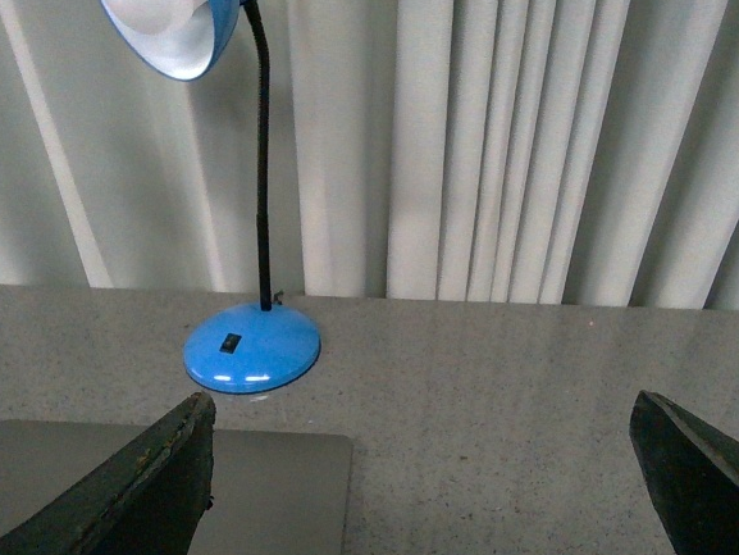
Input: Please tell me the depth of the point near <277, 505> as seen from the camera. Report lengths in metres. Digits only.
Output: 0.362
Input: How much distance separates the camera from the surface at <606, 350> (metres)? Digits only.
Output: 0.541
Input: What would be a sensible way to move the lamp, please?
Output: Grip its base and keep it upright.
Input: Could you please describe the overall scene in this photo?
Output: A blue desk lamp with a black flexible neck stands on a speckled grey-brown surface, with pale curtains hanging behind it. A flat grey item with a rounded corner lies at the lower left. Two dark gripper fingers reach in from the lower left and right.
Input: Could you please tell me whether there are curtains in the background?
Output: Yes, there are.
